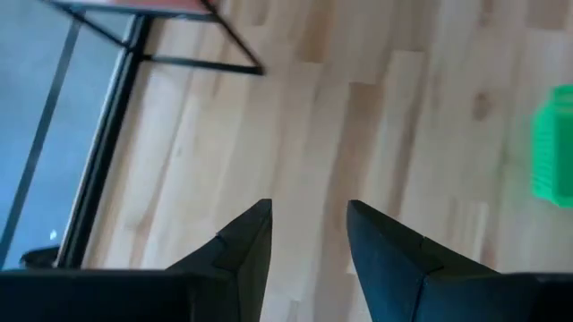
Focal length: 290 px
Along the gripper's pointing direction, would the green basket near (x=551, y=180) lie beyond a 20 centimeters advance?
Nope.
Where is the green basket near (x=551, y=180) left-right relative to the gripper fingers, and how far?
22.7 centimeters to the right.
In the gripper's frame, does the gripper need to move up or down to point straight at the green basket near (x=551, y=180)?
Down.
